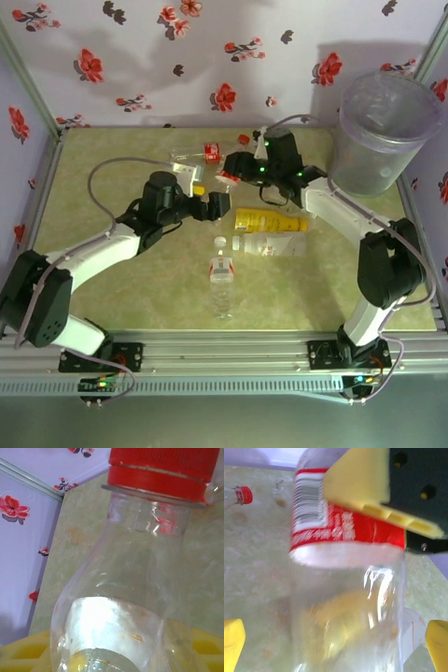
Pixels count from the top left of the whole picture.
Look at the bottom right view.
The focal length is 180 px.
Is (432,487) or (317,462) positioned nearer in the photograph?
(432,487)

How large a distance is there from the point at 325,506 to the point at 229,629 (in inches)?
2.94

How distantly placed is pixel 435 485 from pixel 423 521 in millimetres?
14

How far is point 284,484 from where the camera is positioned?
44.9 cm

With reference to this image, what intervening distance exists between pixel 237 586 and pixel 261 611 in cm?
5.0

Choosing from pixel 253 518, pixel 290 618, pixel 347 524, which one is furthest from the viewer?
pixel 253 518

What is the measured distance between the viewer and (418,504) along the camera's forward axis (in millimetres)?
72

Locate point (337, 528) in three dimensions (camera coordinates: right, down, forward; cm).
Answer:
(0.1, -1.7, 9.8)

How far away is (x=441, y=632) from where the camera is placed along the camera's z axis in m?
0.076

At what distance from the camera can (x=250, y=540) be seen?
31.5 cm

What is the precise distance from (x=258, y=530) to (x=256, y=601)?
0.138m

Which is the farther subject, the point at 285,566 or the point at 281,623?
the point at 285,566

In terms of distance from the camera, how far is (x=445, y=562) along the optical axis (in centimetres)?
63.6

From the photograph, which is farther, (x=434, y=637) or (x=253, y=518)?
(x=253, y=518)

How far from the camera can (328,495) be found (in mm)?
95

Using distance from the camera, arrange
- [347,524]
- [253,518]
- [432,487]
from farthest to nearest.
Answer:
[253,518]
[347,524]
[432,487]

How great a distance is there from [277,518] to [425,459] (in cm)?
34.5

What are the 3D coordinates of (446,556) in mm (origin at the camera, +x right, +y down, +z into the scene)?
(378, -12, 630)

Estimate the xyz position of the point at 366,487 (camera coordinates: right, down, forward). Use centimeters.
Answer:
(1.3, -3.0, 7.7)

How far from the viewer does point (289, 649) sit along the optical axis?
0.815 ft

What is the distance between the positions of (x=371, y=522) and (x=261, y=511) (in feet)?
1.060

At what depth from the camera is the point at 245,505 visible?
0.354 meters

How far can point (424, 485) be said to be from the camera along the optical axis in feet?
0.237
